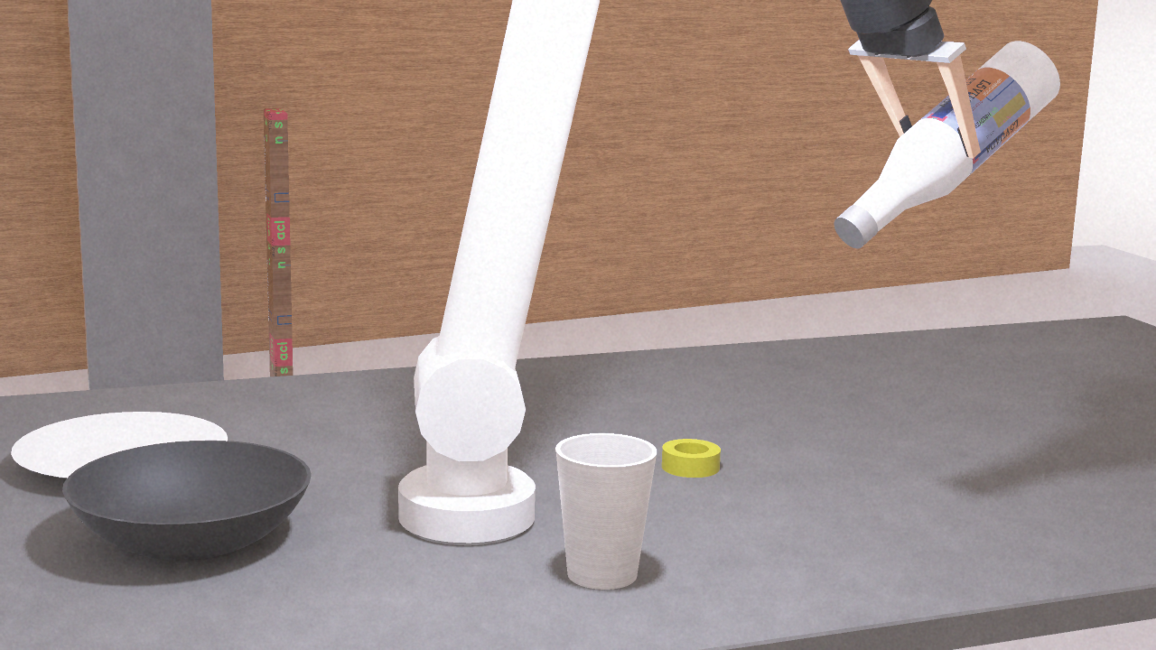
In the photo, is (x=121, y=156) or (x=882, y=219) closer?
(x=882, y=219)

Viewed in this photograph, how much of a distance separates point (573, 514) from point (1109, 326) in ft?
3.602

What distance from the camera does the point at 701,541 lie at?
4.086 feet

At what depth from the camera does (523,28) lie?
115.5cm

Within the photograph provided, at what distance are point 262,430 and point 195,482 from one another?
20.5 centimetres

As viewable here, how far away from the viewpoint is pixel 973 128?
3.934 feet

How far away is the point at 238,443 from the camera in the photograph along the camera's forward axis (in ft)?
4.252

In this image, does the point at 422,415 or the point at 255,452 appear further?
the point at 255,452

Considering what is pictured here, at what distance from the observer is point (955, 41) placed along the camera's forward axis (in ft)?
19.944

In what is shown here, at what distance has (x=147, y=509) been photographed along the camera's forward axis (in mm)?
1255

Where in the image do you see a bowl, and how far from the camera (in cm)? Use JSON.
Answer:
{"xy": [187, 496], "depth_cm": 127.7}

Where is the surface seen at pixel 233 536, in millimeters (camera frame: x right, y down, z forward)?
(-258, 159, 1148)

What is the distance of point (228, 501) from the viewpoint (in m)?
1.275

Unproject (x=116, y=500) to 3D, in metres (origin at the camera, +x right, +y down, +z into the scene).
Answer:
(-0.374, 0.142, 1.243)

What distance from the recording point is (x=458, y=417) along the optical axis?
3.945 ft

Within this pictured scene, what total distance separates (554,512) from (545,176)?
297 mm

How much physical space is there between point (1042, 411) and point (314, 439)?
756 mm

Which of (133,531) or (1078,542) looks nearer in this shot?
(133,531)
